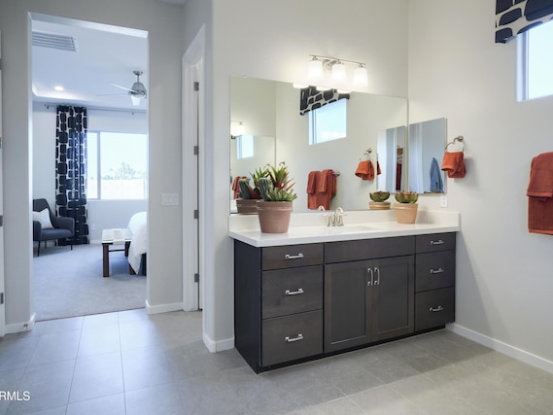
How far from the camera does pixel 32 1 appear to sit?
112 inches

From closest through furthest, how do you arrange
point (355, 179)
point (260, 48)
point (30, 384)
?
point (30, 384) → point (260, 48) → point (355, 179)

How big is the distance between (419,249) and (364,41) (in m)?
1.87

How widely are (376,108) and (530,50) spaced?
45.8 inches

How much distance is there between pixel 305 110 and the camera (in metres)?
2.99

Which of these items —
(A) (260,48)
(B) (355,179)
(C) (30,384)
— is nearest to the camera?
(C) (30,384)

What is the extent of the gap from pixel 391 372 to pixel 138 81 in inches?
218

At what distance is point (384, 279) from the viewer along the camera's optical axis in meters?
2.61

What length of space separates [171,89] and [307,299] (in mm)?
2378

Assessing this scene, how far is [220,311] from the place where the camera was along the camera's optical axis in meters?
2.62

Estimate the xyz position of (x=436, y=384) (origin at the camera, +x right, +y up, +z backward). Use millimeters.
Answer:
(975, -1076, -2156)

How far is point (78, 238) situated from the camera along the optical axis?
285 inches

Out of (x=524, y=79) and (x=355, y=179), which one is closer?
(x=524, y=79)

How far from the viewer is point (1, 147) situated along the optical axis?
277 cm

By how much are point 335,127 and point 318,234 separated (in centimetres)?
119

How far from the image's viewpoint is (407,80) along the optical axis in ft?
11.1

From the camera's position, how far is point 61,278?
15.2 feet

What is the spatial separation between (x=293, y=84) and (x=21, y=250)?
2.63 m

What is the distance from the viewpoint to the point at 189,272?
3446mm

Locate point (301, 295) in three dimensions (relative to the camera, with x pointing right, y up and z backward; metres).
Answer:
(0.17, -0.58, -2.31)

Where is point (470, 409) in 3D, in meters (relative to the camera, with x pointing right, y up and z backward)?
(1.04, -1.08, -1.90)

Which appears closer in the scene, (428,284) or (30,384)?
(30,384)
